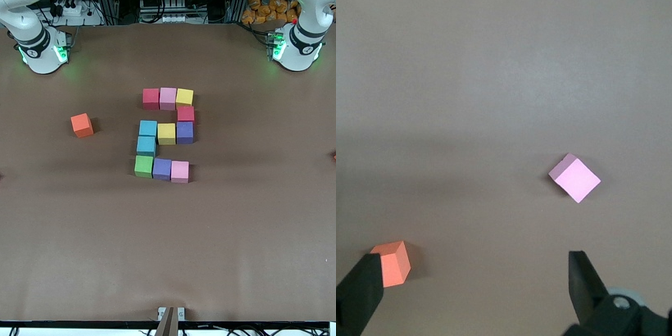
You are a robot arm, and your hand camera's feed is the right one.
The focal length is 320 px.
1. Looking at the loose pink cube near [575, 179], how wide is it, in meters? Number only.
0.079
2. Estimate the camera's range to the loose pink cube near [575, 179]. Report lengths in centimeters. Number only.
57.1
